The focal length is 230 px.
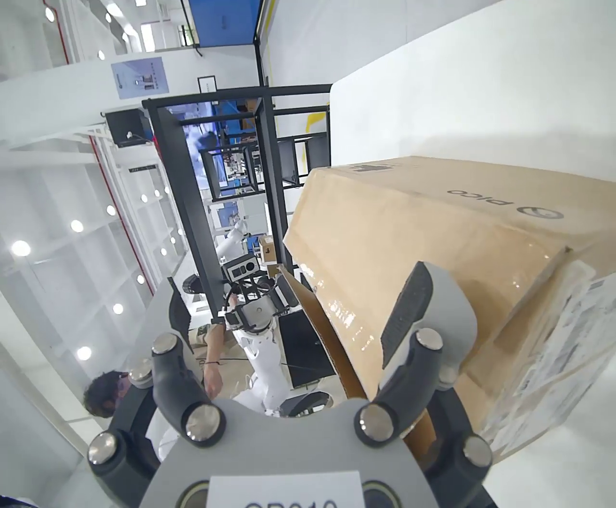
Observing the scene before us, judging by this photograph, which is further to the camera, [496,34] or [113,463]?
[496,34]

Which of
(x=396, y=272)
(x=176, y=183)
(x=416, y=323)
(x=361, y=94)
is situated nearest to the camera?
(x=416, y=323)

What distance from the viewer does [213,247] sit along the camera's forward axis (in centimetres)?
103.6

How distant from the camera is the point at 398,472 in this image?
0.049m

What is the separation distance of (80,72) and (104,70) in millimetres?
280

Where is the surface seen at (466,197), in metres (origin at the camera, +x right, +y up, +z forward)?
(0.099, 0.032, 0.133)

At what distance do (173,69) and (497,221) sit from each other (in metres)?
3.858

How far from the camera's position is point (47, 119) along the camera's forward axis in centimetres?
262.9

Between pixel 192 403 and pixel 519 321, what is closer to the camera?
pixel 192 403

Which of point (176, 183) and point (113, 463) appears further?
point (176, 183)

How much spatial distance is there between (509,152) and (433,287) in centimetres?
22.9

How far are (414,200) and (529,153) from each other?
161 mm

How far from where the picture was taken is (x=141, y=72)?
2679mm

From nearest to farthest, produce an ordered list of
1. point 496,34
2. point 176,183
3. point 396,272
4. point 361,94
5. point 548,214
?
point 548,214 < point 396,272 < point 496,34 < point 361,94 < point 176,183

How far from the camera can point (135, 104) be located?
2811 mm

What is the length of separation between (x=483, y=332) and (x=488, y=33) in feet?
0.953

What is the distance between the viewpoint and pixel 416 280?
3.59 inches

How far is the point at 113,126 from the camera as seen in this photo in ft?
9.433

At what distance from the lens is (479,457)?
0.059m

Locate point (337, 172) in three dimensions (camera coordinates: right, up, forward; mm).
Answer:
(42, 89, 260)

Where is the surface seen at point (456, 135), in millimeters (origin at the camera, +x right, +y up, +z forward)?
(183, 136, 258)

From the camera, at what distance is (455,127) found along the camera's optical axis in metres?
0.258

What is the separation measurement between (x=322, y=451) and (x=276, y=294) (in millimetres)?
361
